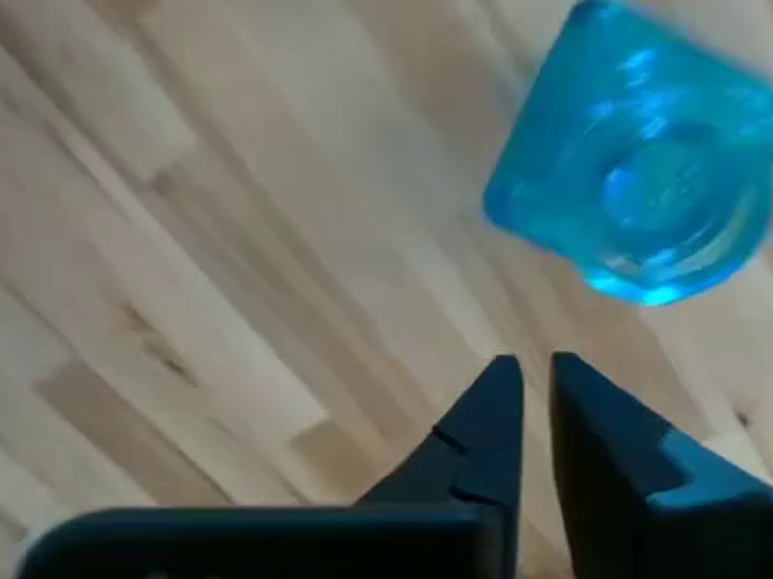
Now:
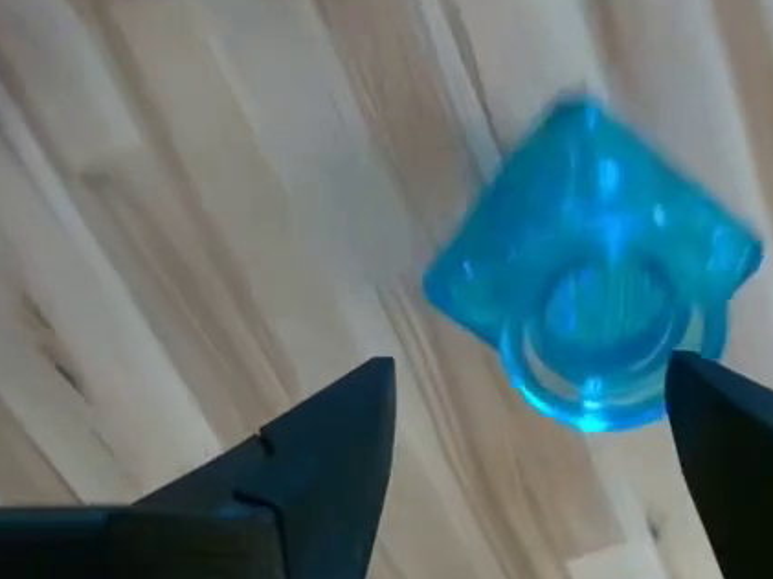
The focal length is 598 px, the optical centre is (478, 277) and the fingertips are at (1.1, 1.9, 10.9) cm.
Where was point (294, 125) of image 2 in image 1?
[327, 92]
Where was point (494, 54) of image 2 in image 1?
out of view
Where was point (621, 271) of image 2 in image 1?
[666, 153]
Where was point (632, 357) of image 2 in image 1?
[692, 229]
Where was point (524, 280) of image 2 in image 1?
[575, 182]
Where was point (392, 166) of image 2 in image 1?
[425, 108]
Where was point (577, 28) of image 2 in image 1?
out of view
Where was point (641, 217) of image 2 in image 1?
[674, 100]
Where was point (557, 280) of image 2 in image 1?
[606, 175]
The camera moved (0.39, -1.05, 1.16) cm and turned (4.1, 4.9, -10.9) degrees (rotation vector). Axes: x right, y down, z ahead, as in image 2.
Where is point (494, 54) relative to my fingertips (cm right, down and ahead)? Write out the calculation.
In image 1: out of view, so can't triangulate
Depth by eye ≈ 22.2 cm
Right of the camera = (x - centre x) · depth / focal length = (494 - 478) · 22.2 / 598 = 0.6 cm
Down from the camera = (y - centre y) · depth / focal length = (54 - 277) · 22.2 / 598 = -8.3 cm
Offset = (right, down, depth) - fingertips = (0.6, -8.3, 22.2) - (1.1, 1.9, 10.9) = (-0.5, -10.2, 11.3) cm
Between the fingers? no
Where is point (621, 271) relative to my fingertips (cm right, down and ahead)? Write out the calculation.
In image 1: (666, 153)
Lens distortion: small
With the camera's turn undone = (666, 153) rotated by (-4.1, -4.9, 10.9) degrees = (625, 231)
Parallax in y = 231 - 271 = -40 px
Pixels from centre = 231 - 277 = -46 px
Depth = (focal length · move down - pixels from centre · move ahead) / parallax = (598 · (-1.05) - (-46) · 1.16) / (-40) = (-627.9 - (-53.36)) / (-40) = -574.54 / (-40) = 14.4 cm
Right of the camera = (x - centre x) · depth / focal length = (621 - 478) · 14.4 / 598 = 3.4 cm
Down from the camera = (y - centre y) · depth / focal length = (271 - 277) · 14.4 / 598 = -0.1 cm
Offset = (right, down, depth) - fingertips = (3.4, -0.1, 14.4) - (1.1, 1.9, 10.9) = (2.3, -2.0, 3.5) cm
Between the fingers? no
